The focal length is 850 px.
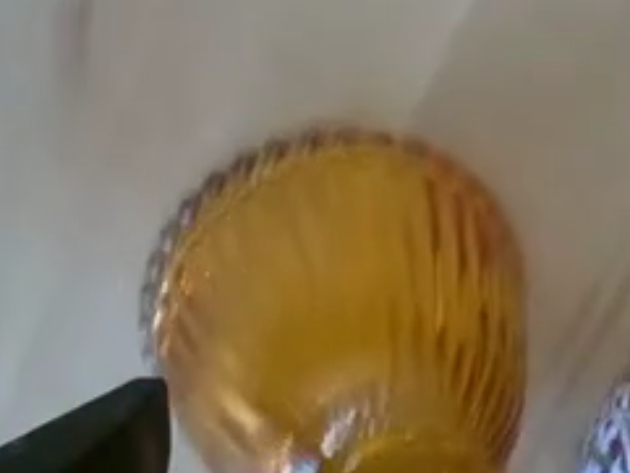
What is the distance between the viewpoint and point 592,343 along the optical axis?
16.4 centimetres

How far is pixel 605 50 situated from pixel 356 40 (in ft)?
0.143

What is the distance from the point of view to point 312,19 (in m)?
0.139

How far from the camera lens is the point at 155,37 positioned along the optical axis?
0.138 meters

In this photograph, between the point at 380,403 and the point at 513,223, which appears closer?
the point at 380,403

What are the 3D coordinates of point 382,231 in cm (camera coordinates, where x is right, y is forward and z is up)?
(1.1, 13.0, 0.1)

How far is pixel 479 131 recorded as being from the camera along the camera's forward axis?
14.8cm

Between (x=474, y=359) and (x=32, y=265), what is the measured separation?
0.077 meters

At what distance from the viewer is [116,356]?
0.507ft

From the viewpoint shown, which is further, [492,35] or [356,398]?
[492,35]

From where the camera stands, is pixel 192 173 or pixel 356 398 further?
pixel 192 173

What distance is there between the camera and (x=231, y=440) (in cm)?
11.8

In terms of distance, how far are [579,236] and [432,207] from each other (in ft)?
0.121

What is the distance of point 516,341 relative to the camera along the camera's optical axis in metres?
0.141

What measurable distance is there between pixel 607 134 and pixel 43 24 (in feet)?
0.317

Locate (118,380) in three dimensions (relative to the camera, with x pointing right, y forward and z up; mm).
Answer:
(-36, 156, -26)

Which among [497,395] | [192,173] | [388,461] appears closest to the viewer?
[388,461]

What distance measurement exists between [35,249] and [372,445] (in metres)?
0.075

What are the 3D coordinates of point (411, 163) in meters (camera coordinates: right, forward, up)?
(0.016, 0.142, 0.012)

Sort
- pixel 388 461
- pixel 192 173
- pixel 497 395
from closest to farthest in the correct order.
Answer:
pixel 388 461 → pixel 497 395 → pixel 192 173

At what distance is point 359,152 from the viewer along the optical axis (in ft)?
0.467

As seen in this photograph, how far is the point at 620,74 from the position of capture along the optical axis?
147mm
